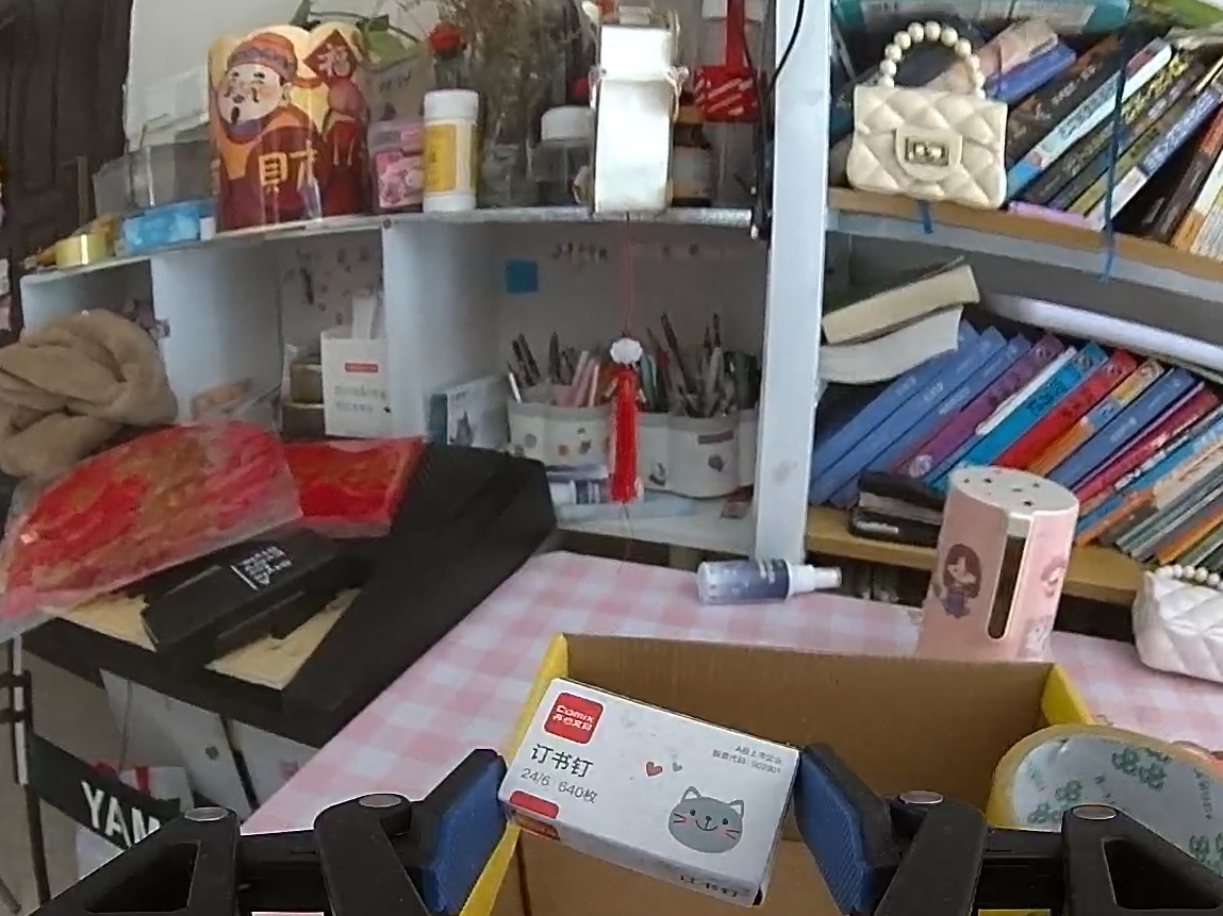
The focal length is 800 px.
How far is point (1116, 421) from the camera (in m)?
0.610
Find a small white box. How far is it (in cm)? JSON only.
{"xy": [650, 790], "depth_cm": 13.4}
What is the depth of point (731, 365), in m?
0.838
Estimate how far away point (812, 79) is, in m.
0.501
